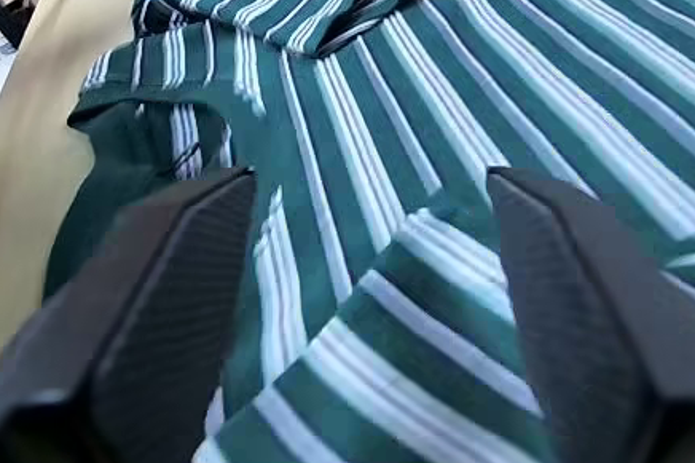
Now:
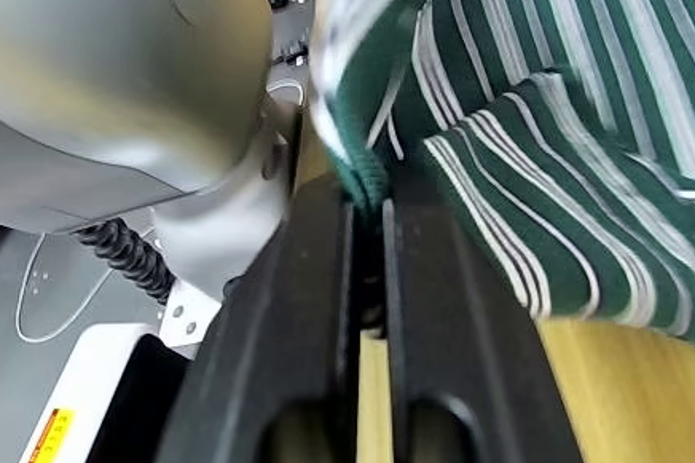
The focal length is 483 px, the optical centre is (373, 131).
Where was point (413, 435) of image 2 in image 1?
on the gripper
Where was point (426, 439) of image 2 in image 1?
on the gripper
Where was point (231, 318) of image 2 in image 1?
on the gripper
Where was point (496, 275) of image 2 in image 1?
on the gripper
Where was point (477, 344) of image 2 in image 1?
on the gripper
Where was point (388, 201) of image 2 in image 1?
on the gripper
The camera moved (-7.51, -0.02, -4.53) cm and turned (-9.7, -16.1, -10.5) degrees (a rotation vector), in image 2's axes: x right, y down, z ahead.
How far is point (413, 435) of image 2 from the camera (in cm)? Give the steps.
Same point in image 1: it moves with the camera, so can't triangulate
Depth by eye: about 5.7 cm
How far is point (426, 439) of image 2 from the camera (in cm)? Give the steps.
Same point in image 1: it moves with the camera, so can't triangulate
Depth by eye: about 5.6 cm
